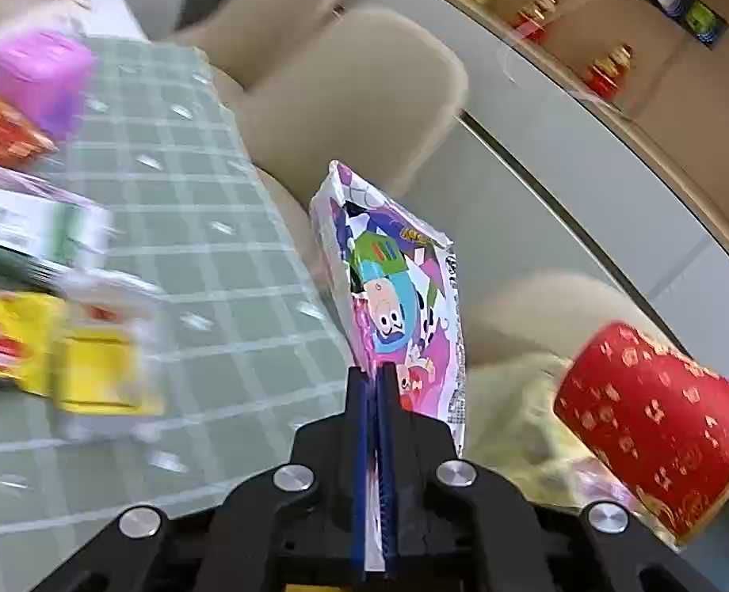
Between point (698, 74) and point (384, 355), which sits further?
point (698, 74)

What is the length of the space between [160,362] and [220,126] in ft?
1.046

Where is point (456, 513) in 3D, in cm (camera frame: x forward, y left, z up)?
(7.6, -1.5, -3.7)

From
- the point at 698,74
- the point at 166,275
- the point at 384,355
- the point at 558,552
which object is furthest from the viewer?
the point at 698,74

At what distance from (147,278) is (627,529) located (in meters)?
0.350

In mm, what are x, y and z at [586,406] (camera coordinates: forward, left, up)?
(173, -87, -44)

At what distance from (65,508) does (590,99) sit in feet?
3.132

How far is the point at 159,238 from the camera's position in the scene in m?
0.371

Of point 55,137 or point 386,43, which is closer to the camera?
point 55,137

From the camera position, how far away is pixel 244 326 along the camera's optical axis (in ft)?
1.178

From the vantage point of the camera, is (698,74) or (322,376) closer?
(322,376)

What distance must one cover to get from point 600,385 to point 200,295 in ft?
0.943

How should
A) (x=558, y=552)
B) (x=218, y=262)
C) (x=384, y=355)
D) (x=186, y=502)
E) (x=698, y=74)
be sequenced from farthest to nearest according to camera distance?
1. (x=698, y=74)
2. (x=218, y=262)
3. (x=186, y=502)
4. (x=384, y=355)
5. (x=558, y=552)

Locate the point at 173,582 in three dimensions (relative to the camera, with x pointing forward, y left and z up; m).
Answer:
(0.064, 0.030, -0.047)

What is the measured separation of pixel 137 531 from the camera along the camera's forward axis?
0.213 ft

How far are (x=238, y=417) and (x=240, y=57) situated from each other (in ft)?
3.998

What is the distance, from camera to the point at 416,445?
9.5cm

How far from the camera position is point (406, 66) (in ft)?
2.815

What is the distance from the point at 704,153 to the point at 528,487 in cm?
96.6

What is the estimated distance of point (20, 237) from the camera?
27.0cm

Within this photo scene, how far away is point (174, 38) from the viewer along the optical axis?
1.253m

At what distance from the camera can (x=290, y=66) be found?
97.4cm

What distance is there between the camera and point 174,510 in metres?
0.248
